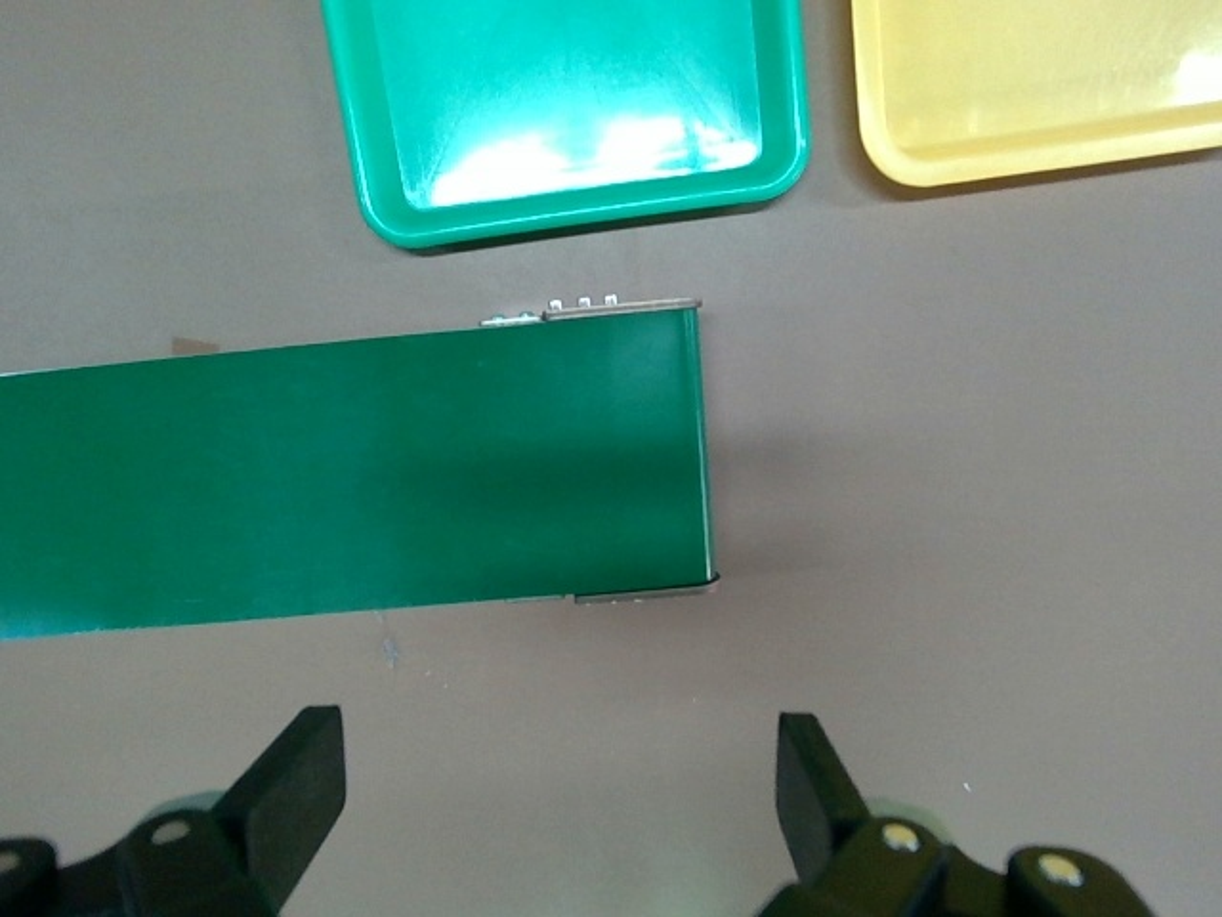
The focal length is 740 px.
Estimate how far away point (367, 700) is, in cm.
50.6
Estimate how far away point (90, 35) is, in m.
0.418
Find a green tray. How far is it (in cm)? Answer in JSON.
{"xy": [503, 115], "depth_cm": 42.3}
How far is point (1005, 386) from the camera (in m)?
0.453
